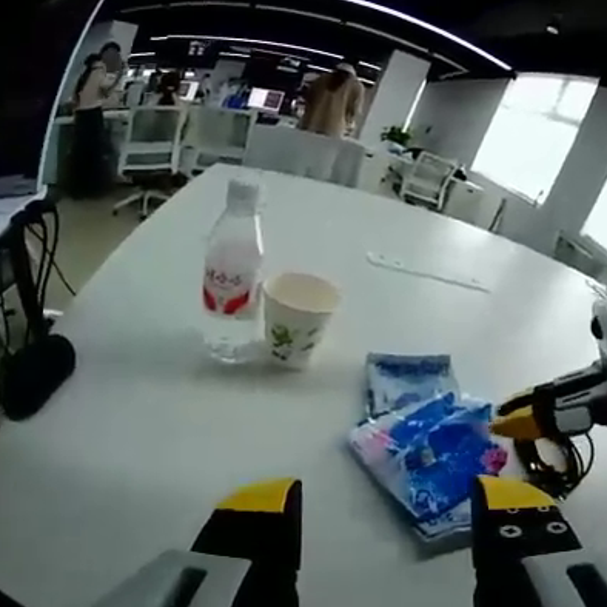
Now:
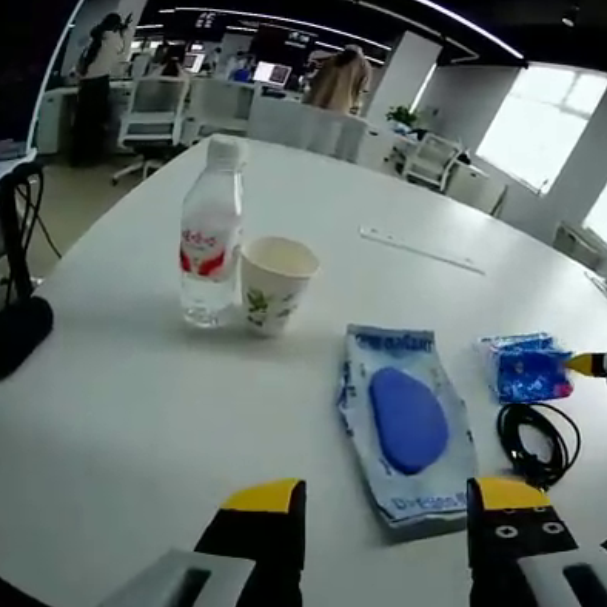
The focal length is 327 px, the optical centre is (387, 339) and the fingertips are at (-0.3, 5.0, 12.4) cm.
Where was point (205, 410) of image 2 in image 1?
[236, 444]
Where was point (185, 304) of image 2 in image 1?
[209, 340]
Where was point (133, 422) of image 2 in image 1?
[164, 458]
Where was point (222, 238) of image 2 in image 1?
[247, 277]
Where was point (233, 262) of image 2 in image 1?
[257, 300]
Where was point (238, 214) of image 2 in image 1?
[260, 254]
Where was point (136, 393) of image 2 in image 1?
[165, 430]
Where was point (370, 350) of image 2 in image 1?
[390, 377]
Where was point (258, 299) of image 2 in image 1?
[282, 334]
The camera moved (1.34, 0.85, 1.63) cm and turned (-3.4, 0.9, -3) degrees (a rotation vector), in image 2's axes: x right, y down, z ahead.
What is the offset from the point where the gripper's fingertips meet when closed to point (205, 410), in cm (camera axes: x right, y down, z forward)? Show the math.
In image 1: (236, 444)
Lens distortion: too large to triangulate
Depth ≈ 22.5 cm
Right of the camera ≈ -14.4 cm
Down from the camera ≈ 5.6 cm
From the fingertips = (right, down, depth) - fingertips = (-14.4, 5.6, 22.5) - (-0.3, 5.0, 12.4) = (-14.1, 0.6, 10.1) cm
Between the fingers? no
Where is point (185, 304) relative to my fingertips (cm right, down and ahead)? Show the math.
In image 1: (209, 340)
Lens distortion: too large to triangulate
Depth ≈ 26.2 cm
Right of the camera ≈ -18.9 cm
Down from the camera ≈ -3.3 cm
From the fingertips = (right, down, depth) - fingertips = (-18.9, -3.3, 26.2) - (-0.3, 5.0, 12.4) = (-18.6, -8.3, 13.8) cm
Between the fingers? no
